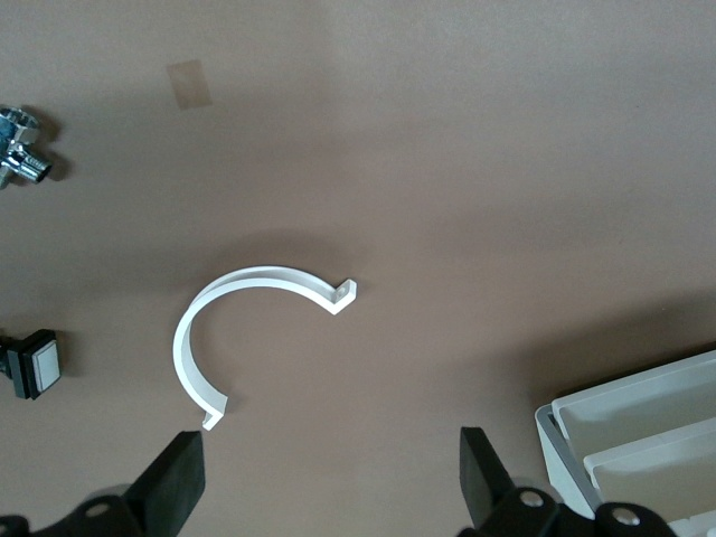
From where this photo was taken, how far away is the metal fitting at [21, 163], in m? 0.296 m.
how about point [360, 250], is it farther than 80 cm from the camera No.
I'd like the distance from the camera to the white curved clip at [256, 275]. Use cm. 35.8 cm.
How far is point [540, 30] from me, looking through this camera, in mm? 299 mm.
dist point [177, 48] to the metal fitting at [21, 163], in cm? 13.4 cm.
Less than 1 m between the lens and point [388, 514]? Yes.
